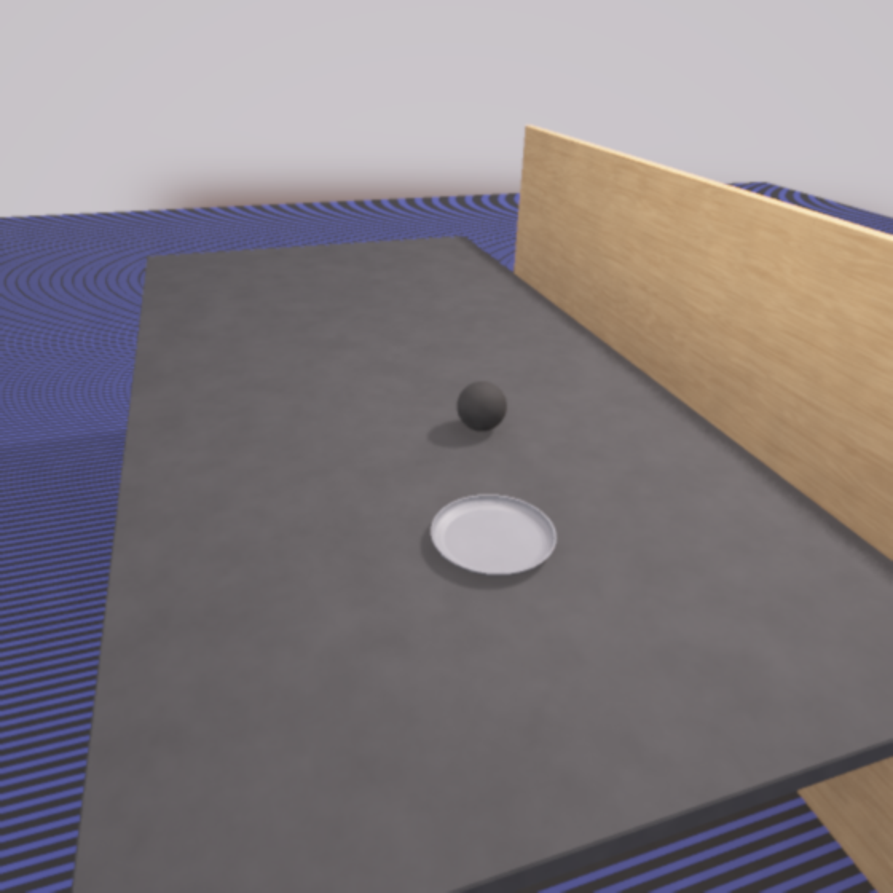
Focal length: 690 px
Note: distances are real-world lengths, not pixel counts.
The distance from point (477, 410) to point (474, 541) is 9.3 in.
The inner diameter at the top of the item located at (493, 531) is 5.5 in.
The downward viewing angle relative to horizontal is 32 degrees.
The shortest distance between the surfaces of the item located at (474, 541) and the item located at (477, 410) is 6.1 in.
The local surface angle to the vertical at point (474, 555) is 90 degrees.
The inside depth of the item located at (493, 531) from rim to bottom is 0.4 in.
